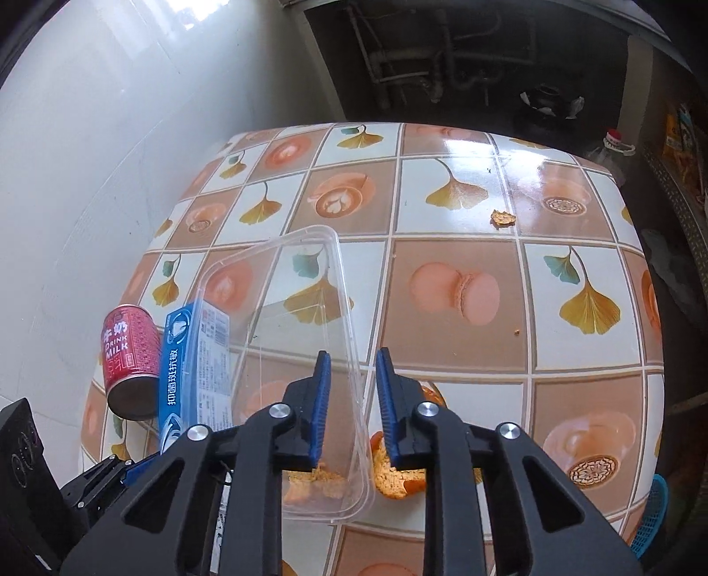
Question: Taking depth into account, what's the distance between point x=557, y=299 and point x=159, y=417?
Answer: 0.289m

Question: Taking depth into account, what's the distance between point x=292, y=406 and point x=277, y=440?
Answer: 0.017m

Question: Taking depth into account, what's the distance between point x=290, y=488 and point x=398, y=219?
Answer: 0.208m

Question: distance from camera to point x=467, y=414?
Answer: 0.132m

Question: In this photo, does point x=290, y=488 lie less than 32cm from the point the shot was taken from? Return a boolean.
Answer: True

